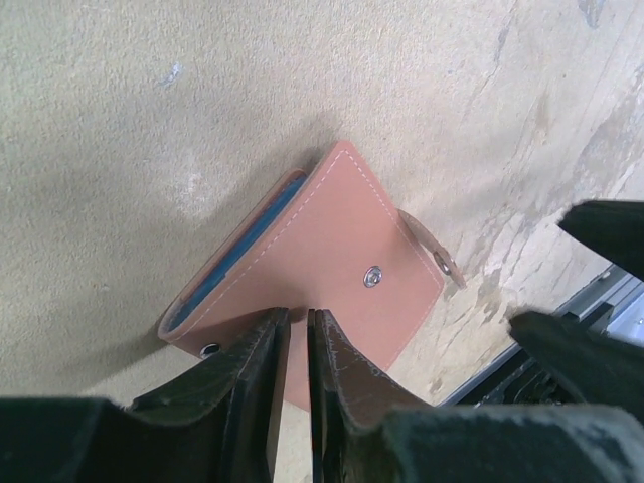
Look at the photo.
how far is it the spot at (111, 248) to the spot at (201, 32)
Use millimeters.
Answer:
About 62 mm apart.
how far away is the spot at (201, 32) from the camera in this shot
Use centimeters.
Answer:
Somewhere near 11.2 cm.
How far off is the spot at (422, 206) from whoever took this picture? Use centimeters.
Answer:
The camera is 20.2 cm from the spot at (422, 206).
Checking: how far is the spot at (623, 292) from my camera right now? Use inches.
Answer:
Somewhere near 20.5 in.
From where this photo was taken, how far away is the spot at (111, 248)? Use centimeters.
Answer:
The camera is 11.8 cm from the spot at (111, 248).
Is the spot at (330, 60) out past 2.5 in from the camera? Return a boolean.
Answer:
true
